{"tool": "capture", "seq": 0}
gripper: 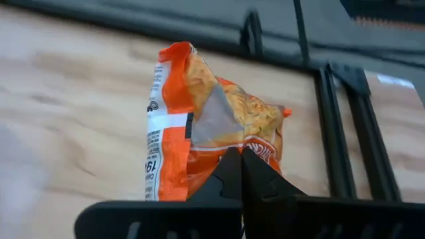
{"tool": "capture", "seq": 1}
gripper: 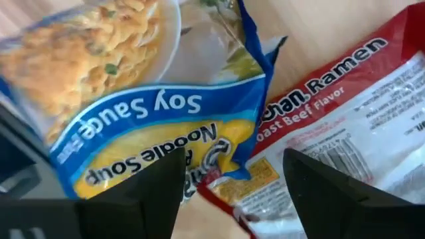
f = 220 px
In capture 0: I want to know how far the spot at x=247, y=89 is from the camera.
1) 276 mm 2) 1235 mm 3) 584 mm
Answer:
1) 276 mm
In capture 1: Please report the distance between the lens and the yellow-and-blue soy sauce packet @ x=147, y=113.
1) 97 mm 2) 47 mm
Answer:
1) 97 mm
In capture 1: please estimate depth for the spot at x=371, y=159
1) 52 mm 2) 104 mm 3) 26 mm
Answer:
2) 104 mm
